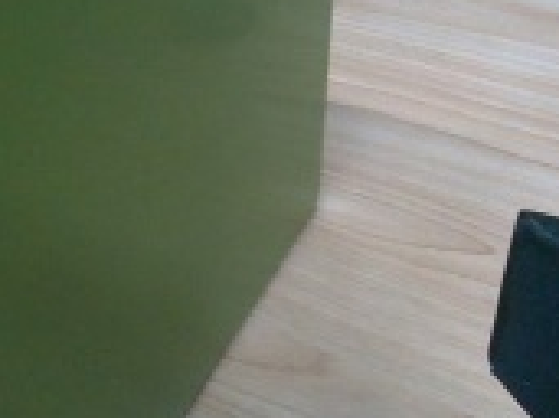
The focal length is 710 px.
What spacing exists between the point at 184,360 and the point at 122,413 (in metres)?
0.03

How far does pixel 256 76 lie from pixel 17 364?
8.5 centimetres

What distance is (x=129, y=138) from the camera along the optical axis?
0.11 meters

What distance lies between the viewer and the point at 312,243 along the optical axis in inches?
8.90

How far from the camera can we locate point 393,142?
26.5cm

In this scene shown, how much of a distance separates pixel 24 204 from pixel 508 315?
6.5cm

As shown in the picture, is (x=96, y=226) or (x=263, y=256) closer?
(x=96, y=226)

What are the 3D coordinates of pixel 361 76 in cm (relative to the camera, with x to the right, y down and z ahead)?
(3.1, -5.3, 29.7)

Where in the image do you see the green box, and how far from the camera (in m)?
(145, 155), 0.121 m

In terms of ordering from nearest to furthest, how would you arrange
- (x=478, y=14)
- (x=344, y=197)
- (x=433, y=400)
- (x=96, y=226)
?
1. (x=96, y=226)
2. (x=433, y=400)
3. (x=344, y=197)
4. (x=478, y=14)

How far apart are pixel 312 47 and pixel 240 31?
4.9cm

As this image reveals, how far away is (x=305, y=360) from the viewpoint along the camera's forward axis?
0.19 metres

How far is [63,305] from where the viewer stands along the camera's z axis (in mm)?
109

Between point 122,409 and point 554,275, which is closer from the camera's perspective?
point 554,275

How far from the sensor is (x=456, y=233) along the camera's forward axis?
0.757 ft

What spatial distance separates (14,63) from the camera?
8.3 cm

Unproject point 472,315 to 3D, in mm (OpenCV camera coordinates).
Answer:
(51, 29, 207)

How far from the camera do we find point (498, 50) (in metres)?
0.31
